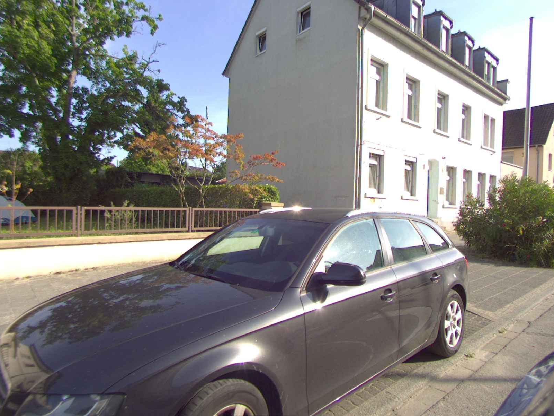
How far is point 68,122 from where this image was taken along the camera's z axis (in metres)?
16.4

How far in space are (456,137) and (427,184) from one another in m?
3.78

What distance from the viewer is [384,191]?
1325 cm

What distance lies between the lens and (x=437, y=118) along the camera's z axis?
16.0m

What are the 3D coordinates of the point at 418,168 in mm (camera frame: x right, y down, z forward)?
(5978, -1609, 14913)

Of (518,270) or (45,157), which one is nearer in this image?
(518,270)

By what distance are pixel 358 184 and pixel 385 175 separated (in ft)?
5.87

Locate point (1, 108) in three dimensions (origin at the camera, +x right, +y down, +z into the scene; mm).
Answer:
(-12999, -4495, 15532)

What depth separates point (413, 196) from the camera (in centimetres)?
1465

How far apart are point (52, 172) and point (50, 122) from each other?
2716 mm

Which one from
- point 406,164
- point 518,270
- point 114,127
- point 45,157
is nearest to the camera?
point 518,270

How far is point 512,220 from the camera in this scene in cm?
939

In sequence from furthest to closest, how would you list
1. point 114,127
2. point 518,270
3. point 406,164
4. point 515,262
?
1. point 114,127
2. point 406,164
3. point 515,262
4. point 518,270

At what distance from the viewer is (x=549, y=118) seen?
29.7 m

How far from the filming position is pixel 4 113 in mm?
16048

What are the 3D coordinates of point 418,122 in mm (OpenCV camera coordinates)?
(5896, -3444, 14645)

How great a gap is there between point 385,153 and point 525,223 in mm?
5035

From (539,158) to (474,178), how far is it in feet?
48.2

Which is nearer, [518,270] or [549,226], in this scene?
[518,270]

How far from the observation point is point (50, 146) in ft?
55.7

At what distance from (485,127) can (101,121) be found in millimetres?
20837

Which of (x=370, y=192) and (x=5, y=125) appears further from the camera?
(x=5, y=125)

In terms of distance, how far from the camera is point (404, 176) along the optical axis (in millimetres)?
14158
